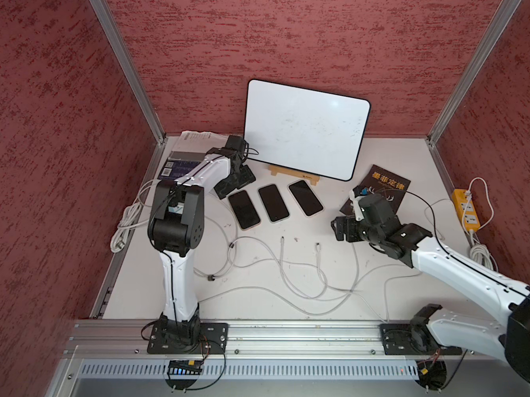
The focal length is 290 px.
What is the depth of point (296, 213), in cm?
99.7
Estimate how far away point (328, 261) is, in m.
0.889
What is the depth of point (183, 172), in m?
1.080
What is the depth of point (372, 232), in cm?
69.2
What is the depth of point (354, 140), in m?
0.961
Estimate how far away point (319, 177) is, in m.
1.045
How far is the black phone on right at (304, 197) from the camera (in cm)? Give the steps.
Endpoints: (293, 181), (316, 213)
Actual size: about 15.0 cm
Size in pixels = sqrt((316 - 293)^2 + (213 - 181)^2) = 39 px
Depth = focal length * actual size / size in pixels = 290 * 15.0 / 39 = 111.5 cm
